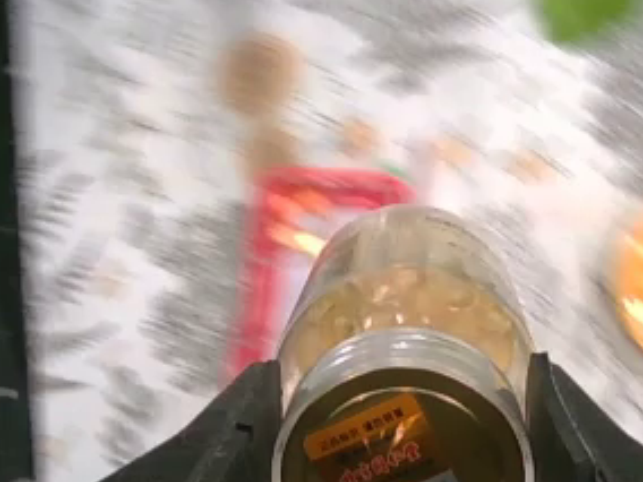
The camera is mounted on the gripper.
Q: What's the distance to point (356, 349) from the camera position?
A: 0.136 m
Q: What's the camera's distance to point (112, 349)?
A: 0.398 m
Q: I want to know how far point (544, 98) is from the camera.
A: 0.383 m
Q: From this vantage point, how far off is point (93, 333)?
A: 0.401 m
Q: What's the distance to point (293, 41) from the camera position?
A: 0.416 m
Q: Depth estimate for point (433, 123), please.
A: 0.391 m
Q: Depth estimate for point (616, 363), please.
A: 0.349 m
